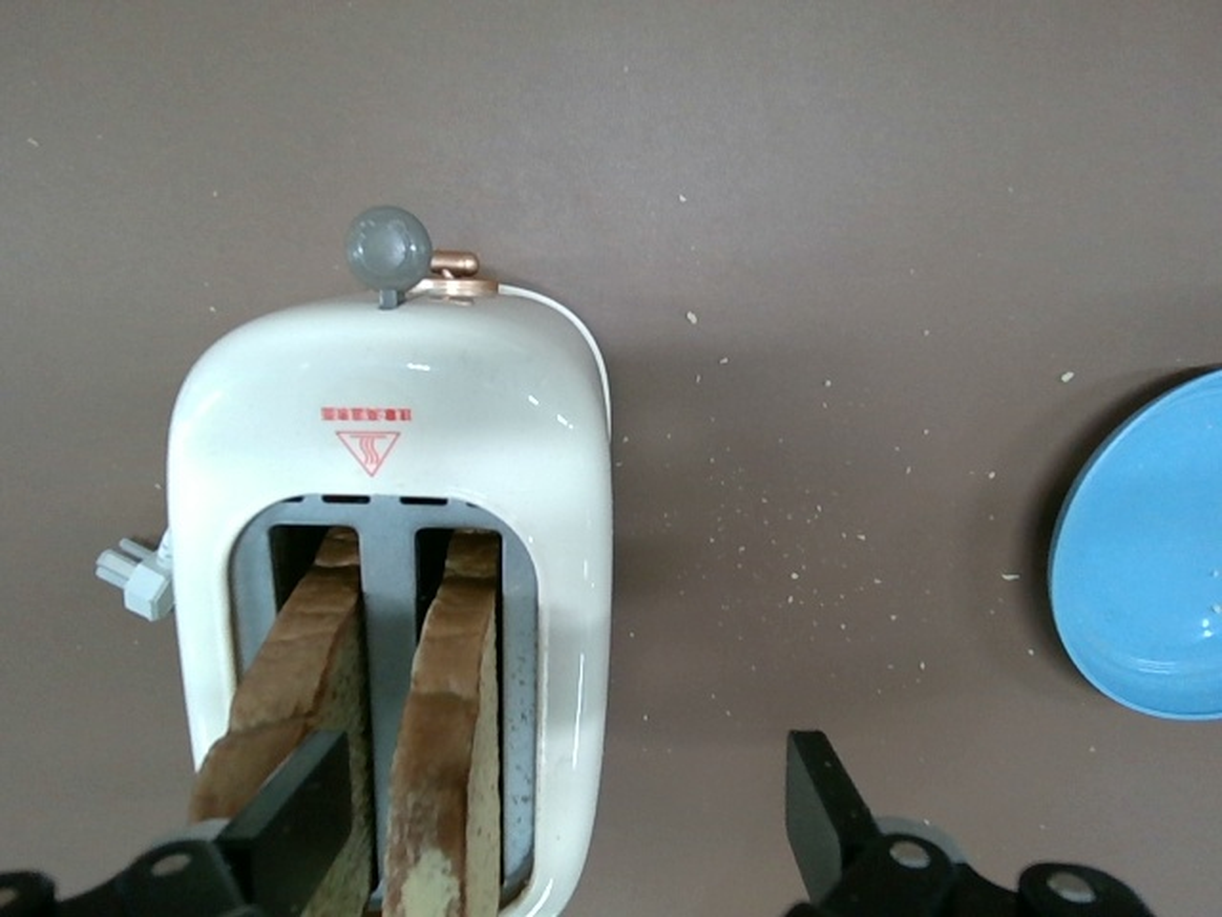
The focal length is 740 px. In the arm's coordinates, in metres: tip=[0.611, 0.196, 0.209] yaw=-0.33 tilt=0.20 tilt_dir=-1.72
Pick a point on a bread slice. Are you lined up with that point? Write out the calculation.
Bread slice: pixel (443, 845)
Spot straight below the gripper: (575, 619)
Offset right in the picture ≈ -0.028 m
Offset up in the picture ≈ -0.015 m
Picture right, in the arm's axes = (cos(yaw), sin(yaw)) = (cos(-0.33), sin(-0.33)) = (0.946, -0.324)
Picture up, in the arm's axes = (-sin(yaw), cos(yaw)) = (0.324, 0.946)
Move = offset right × picture right + offset up × picture up = -0.028 × (0.946, -0.324) + (-0.015) × (0.324, 0.946) = (-0.031, -0.005) m
New position = tip + move = (0.611, 0.196) + (-0.031, -0.005) = (0.580, 0.191) m
Length of the move = √((-0.031)² + (-0.005)²) = 0.031 m
Lined up (within 0.02 m)? 0.031 ≥ 0.02, so no
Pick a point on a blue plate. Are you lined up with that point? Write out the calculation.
Blue plate: pixel (1135, 577)
Spot straight below the gripper: (575, 619)
Offset right in the picture ≈ 0.301 m
Offset up in the picture ≈ -0.069 m, ignoring height (the point only appears above the landing spot because of the viewpoint)
Picture right, in the arm's axes = (cos(yaw), sin(yaw)) = (cos(-0.33), sin(-0.33)) = (0.946, -0.324)
Picture up, in the arm's axes = (-sin(yaw), cos(yaw)) = (0.324, 0.946)
Move = offset right × picture right + offset up × picture up = 0.301 × (0.946, -0.324) + (-0.069) × (0.324, 0.946) = (0.262, -0.163) m
New position = tip + move = (0.611, 0.196) + (0.262, -0.163) = (0.873, 0.033) m
Length of the move = √(0.262² + (-0.163)²) = 0.309 m
Lined up (within 0.02 m)? 0.309 ≥ 0.02, so no
